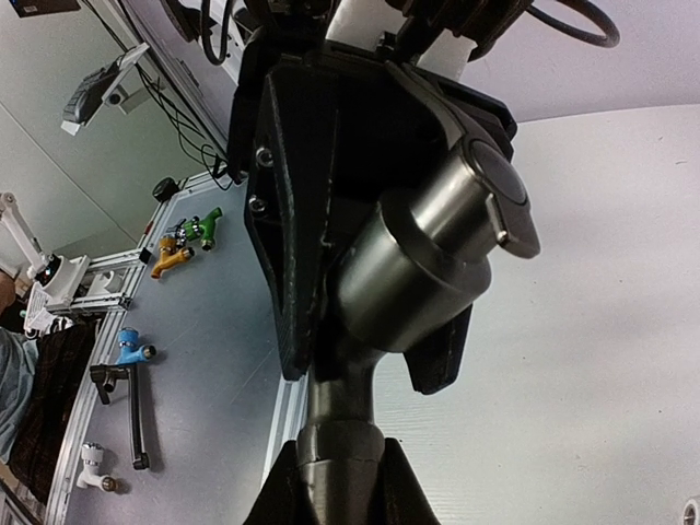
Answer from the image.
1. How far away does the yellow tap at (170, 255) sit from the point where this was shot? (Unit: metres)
~0.695 m
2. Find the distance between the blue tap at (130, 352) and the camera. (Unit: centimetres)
~57.1 cm
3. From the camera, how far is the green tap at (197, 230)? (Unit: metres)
~0.695 m
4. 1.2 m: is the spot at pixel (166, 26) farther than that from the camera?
no
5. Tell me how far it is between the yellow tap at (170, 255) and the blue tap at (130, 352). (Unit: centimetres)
~21.2 cm
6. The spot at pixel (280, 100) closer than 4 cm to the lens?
no
